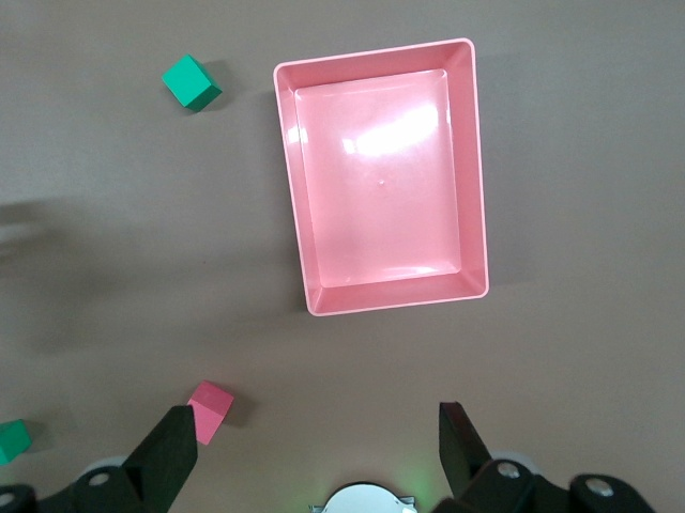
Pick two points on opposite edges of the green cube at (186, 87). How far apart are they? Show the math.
True size ≈ 5.2 cm
Edge pixels: (176, 96), (206, 72)
Size in pixels = √((206 − 176)² + (96 − 72)²) = 38 px
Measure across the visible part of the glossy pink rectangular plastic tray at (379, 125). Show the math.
True size ≈ 32.4 cm
Edge pixels: (372, 51), (404, 304)
Size in pixels = √((404 − 372)² + (304 − 51)²) = 255 px
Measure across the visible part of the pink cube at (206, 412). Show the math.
True size ≈ 5.8 cm
Edge pixels: (189, 403), (221, 421)
Size in pixels = √((221 − 189)² + (421 − 403)²) = 37 px
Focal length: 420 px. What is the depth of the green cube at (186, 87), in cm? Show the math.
Distance from the camera = focal length × true size ÷ size in pixels = 420 × 5.2 ÷ 38 = 57.5 cm
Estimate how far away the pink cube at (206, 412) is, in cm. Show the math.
Distance from the camera = focal length × true size ÷ size in pixels = 420 × 5.8 ÷ 37 = 65.8 cm
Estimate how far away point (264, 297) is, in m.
0.658
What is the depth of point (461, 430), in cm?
12.5
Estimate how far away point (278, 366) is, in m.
0.682
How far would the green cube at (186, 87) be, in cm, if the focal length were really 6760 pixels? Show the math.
Distance from the camera = focal length × true size ÷ size in pixels = 6760 × 5.2 ÷ 38 = 925.1 cm
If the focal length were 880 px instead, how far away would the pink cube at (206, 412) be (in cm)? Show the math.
Distance from the camera = focal length × true size ÷ size in pixels = 880 × 5.8 ÷ 37 = 137.9 cm
